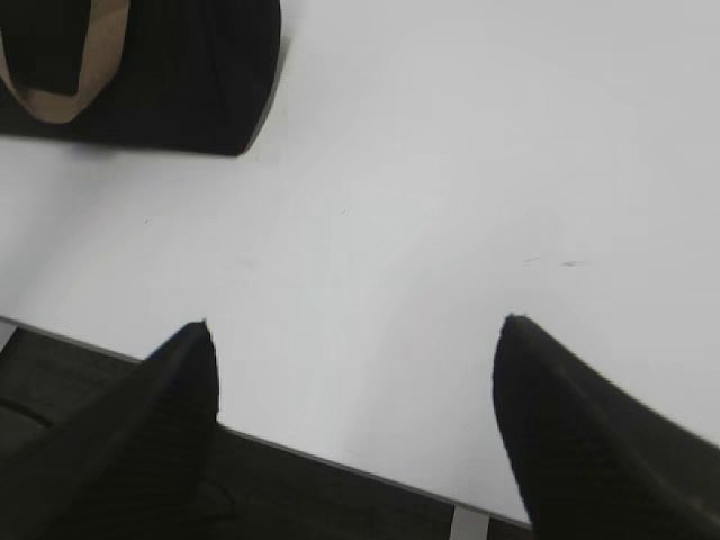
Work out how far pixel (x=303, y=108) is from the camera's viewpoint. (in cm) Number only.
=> 46.4
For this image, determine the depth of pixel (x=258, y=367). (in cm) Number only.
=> 35.7
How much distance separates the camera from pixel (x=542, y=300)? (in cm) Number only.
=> 36.8
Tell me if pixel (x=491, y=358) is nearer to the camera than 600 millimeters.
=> yep
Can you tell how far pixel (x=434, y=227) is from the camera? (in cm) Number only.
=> 39.8
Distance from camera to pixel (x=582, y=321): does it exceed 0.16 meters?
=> yep
